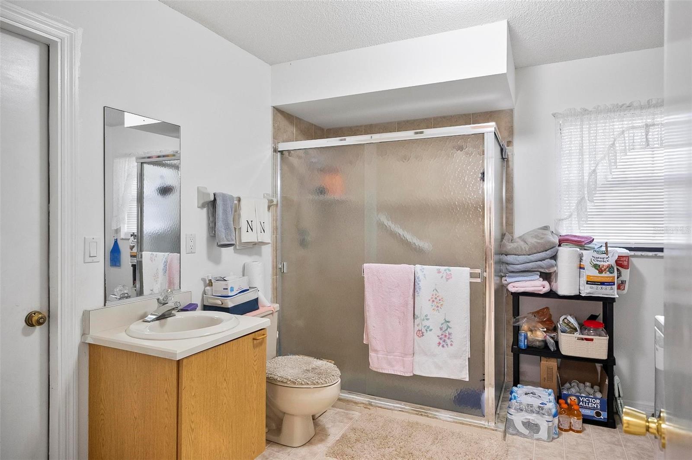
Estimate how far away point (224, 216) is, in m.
2.308
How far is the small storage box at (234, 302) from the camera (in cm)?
232.8
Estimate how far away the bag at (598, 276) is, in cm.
245.0
